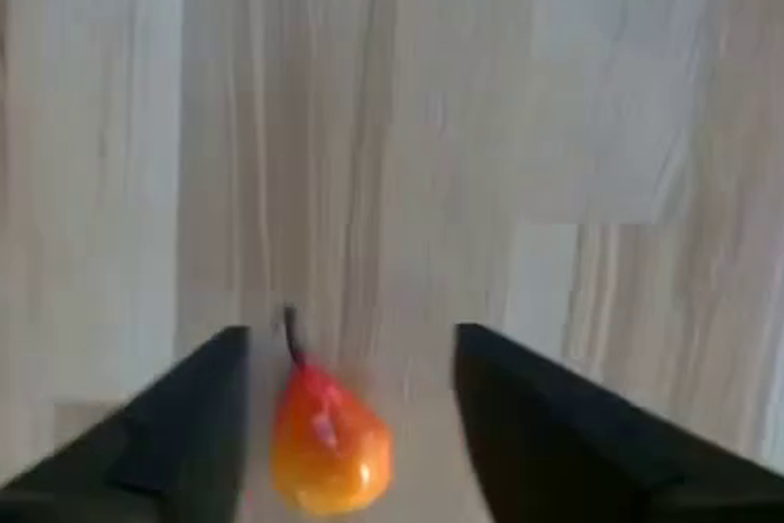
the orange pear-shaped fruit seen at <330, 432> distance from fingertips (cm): 6.1
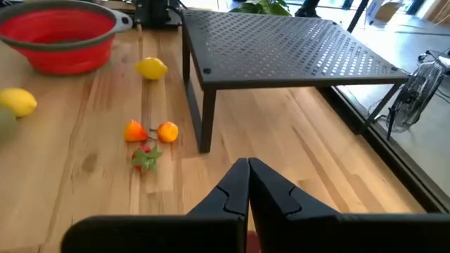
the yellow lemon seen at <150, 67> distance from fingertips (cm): 38.7
